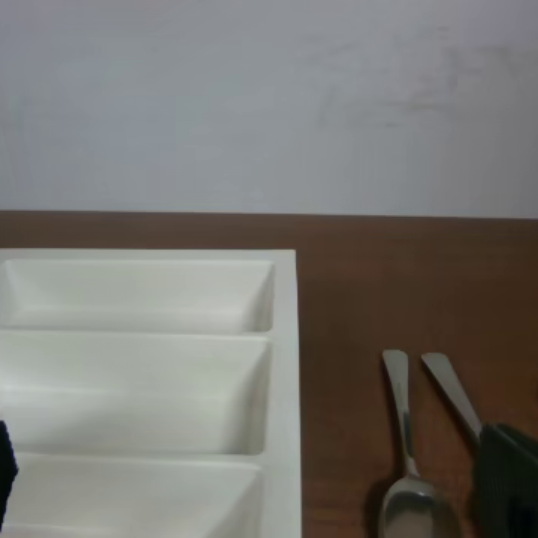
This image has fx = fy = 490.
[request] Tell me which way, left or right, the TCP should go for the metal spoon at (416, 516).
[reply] I'm going with right.
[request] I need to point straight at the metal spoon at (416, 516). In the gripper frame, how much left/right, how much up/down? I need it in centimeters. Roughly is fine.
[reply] Move 10 cm to the right and 16 cm down.
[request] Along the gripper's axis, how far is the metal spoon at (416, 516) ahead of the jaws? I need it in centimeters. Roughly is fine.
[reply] The metal spoon at (416, 516): 11 cm.
